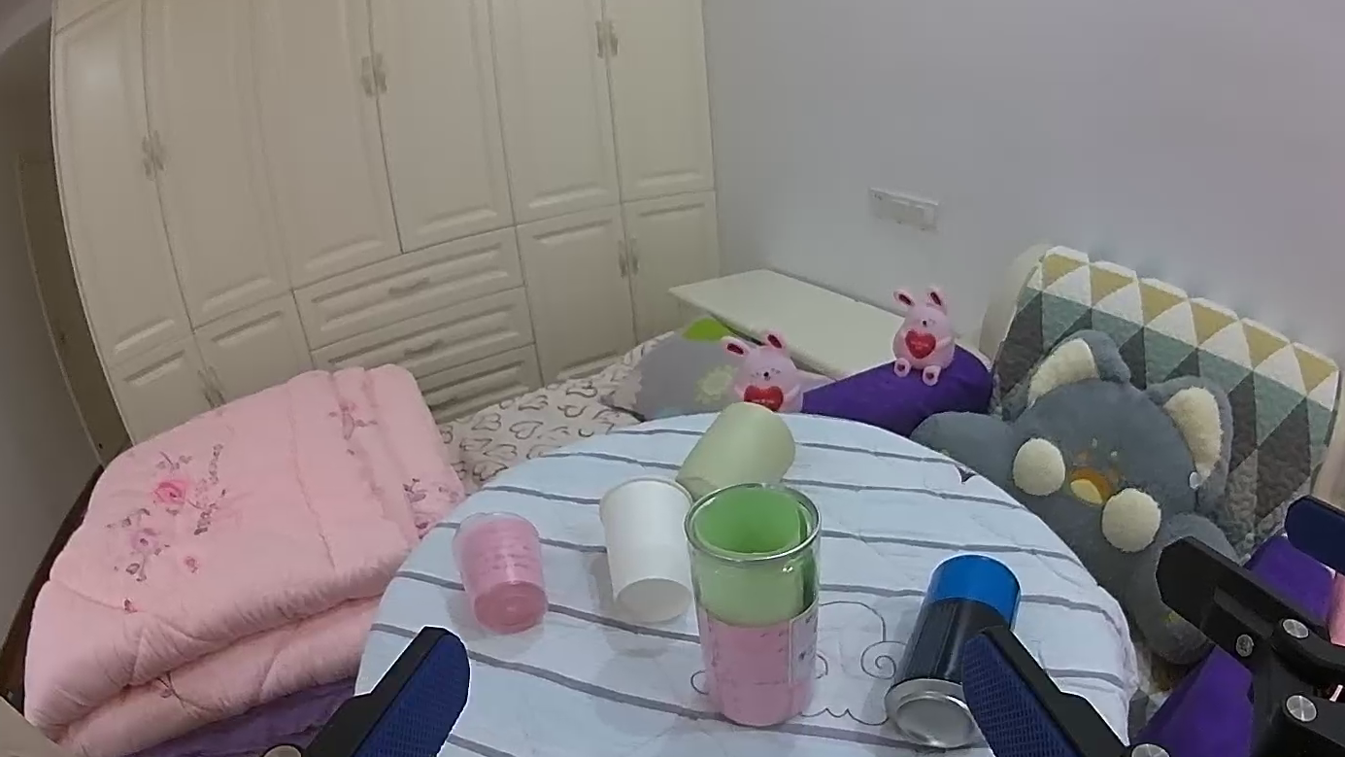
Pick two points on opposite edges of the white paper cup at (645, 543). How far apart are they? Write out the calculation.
True span ≈ 10.4 cm
Edges: (645, 478), (646, 623)
Span in the image = √((646 − 645)² + (623 − 478)²) = 145 px
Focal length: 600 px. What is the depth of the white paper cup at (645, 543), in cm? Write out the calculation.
Depth = focal length × true span ÷ span in the image = 600 × 10.4 ÷ 145 = 43.0 cm
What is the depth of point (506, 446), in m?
1.471
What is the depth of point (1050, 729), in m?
0.074
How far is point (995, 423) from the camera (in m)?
0.937
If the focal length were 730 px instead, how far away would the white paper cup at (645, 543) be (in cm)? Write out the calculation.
Depth = focal length × true span ÷ span in the image = 730 × 10.4 ÷ 145 = 52.4 cm
